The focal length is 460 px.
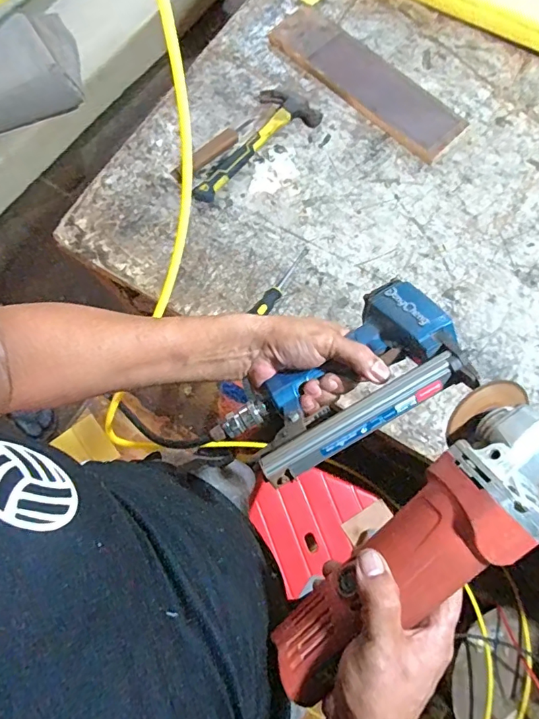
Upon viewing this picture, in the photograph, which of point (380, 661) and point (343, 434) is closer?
point (380, 661)

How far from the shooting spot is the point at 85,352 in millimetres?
401

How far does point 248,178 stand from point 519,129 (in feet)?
1.722

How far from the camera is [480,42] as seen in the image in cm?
91.8

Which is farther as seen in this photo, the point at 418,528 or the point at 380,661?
the point at 418,528

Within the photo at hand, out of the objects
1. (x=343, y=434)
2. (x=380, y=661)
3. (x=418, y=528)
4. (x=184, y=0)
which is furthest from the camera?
(x=184, y=0)

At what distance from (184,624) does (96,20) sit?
1992 mm

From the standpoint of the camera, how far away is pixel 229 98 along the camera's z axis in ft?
2.877

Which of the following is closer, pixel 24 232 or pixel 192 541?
pixel 192 541

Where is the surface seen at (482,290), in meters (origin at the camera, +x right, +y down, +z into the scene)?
(0.363, -0.117, 0.774)

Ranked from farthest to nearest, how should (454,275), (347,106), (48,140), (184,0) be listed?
(184,0) → (48,140) → (347,106) → (454,275)

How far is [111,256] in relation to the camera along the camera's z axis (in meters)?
0.792

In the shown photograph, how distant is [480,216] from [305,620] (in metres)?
0.738

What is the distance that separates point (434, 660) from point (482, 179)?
2.612 ft

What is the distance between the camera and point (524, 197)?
0.820 m

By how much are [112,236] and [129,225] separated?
1.36 inches

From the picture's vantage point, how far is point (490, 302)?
0.767 meters

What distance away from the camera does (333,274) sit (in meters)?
0.786

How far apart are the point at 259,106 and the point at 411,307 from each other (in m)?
0.658

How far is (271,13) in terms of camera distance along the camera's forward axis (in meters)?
0.927

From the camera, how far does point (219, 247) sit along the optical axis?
2.633 ft

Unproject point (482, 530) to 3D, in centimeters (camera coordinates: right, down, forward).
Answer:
(13.6, 10.9, 29.2)

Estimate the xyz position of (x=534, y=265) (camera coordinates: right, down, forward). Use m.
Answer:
(0.459, -0.163, 0.783)
